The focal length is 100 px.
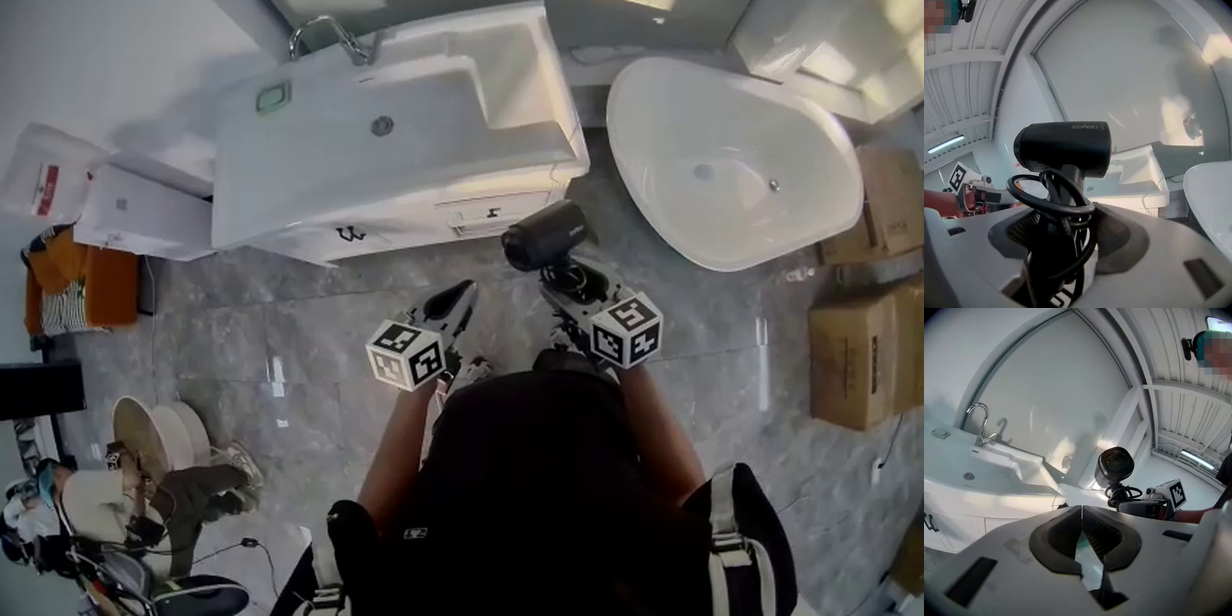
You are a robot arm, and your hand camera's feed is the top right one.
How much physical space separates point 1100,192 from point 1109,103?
28.90 inches

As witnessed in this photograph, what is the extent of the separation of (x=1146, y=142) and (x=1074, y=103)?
2.534 feet

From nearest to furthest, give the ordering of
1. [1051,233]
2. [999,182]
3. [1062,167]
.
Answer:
[1051,233] < [1062,167] < [999,182]

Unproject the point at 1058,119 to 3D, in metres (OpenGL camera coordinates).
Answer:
(-0.213, 0.393, -1.042)

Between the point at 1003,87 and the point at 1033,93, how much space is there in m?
1.128

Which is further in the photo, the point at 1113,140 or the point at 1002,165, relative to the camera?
the point at 1002,165

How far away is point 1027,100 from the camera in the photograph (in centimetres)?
110.8

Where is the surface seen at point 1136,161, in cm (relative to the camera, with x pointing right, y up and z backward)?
(39.6, -5.0, -59.6)

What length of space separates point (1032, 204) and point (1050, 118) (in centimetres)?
107.0

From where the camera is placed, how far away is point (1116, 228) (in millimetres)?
64

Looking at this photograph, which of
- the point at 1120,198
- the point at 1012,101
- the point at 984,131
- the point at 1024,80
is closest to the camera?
the point at 1120,198

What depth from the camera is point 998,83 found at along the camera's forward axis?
116.4 cm

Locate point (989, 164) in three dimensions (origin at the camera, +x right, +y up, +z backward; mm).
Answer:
(-3467, -397, -2849)

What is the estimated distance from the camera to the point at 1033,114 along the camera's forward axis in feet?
3.738

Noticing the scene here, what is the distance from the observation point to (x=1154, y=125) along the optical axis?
637 mm

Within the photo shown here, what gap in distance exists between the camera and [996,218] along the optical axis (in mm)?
50

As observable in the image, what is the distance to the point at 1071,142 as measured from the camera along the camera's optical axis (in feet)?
0.348

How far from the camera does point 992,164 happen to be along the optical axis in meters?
2.929

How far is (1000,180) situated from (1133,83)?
4571 mm

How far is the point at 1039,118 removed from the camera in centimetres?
109.9

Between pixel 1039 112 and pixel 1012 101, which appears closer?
pixel 1039 112

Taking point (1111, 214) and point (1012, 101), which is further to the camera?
point (1012, 101)

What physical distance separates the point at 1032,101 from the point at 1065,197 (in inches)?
52.74
